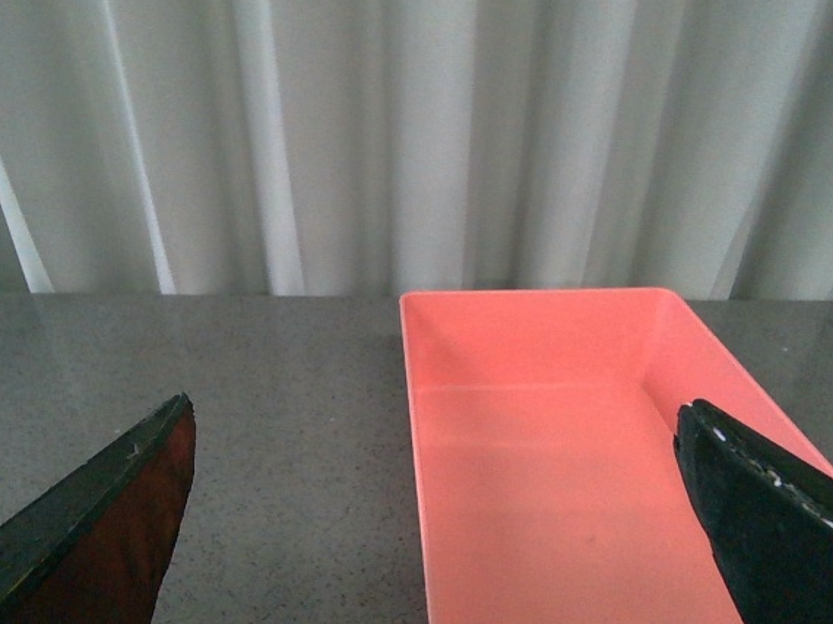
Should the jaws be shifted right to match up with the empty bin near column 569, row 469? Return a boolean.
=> true
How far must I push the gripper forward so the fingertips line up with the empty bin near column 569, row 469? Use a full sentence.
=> Looking down the gripper's axis, the fingertips are behind the empty bin near column 569, row 469 by 255 mm.
